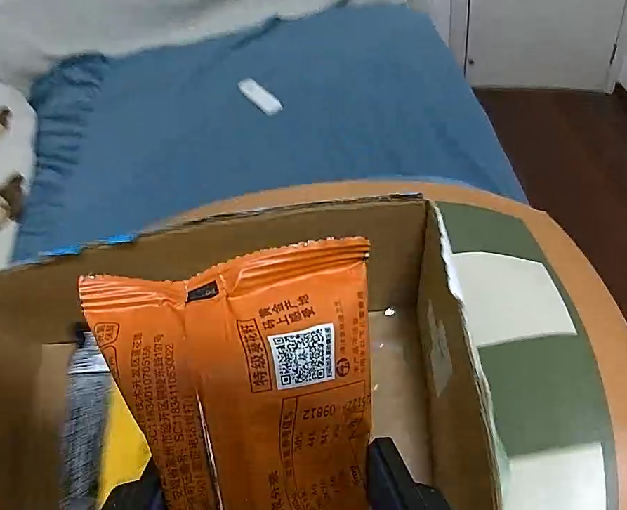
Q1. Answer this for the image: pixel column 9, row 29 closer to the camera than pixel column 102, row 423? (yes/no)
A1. No.

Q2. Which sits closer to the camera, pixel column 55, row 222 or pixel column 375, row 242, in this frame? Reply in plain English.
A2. Weighing pixel column 55, row 222 against pixel column 375, row 242 for camera distance, the nearer is pixel column 375, row 242.

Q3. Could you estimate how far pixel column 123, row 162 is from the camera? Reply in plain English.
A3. From the look of it, pixel column 123, row 162 is 1008 mm from the camera.

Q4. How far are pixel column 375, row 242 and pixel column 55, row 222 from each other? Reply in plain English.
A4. A string stretched from pixel column 375, row 242 to pixel column 55, row 222 would measure 966 mm.

